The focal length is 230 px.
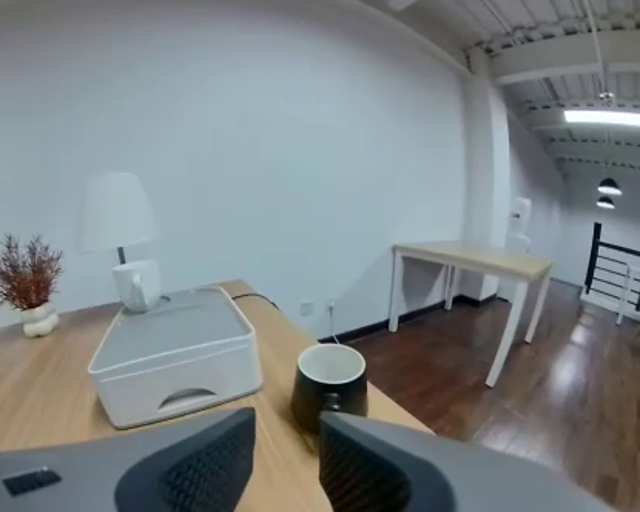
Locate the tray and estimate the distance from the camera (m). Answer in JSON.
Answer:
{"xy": [178, 355], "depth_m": 0.201}

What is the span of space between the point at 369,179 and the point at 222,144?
0.965 metres

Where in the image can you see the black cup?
[329, 386]

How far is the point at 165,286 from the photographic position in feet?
3.415

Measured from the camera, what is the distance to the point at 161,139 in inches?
37.83

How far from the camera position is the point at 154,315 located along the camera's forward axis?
0.306 metres

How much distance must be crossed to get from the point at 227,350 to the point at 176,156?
1.161 m

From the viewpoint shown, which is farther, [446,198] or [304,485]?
[446,198]

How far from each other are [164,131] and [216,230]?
0.576m

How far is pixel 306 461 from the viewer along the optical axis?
17.0cm

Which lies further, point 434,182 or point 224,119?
point 434,182

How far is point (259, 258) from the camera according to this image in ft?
4.260

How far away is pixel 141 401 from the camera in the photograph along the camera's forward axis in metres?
0.177

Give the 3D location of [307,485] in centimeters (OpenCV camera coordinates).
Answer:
(-0.4, 20.0, 14.6)

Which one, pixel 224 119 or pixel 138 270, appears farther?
pixel 224 119

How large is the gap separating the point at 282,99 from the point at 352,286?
126.8 centimetres

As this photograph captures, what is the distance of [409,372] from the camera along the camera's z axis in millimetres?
1356

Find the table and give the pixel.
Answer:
(39, 386)

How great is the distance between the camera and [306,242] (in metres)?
1.433

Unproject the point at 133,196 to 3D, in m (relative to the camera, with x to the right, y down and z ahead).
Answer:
(-0.406, -0.150, 0.424)
